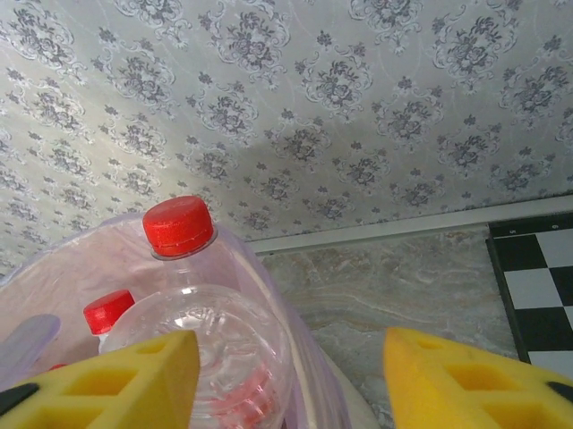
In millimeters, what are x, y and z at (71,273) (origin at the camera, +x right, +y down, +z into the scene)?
(-151, 41, 242)

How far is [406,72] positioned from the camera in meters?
0.311

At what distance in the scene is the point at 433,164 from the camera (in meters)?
0.407

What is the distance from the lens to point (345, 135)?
1.239ft

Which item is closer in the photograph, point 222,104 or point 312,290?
point 222,104

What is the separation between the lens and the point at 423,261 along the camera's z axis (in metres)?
0.439

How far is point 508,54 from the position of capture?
0.291m

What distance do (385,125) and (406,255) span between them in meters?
0.178

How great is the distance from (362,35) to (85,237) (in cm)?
26.2

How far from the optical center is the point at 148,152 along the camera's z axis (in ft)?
1.365

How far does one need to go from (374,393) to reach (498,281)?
0.183m

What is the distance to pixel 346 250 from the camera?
488mm

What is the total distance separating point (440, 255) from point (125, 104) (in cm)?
40.2

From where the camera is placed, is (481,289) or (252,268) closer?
(252,268)

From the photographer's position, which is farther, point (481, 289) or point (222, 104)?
point (481, 289)

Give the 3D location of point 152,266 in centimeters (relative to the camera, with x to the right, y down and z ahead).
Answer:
(-9.9, 3.8, 25.5)

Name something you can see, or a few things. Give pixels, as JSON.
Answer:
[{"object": "red-capped bottle", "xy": [204, 326]}]

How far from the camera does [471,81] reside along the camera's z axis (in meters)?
0.315
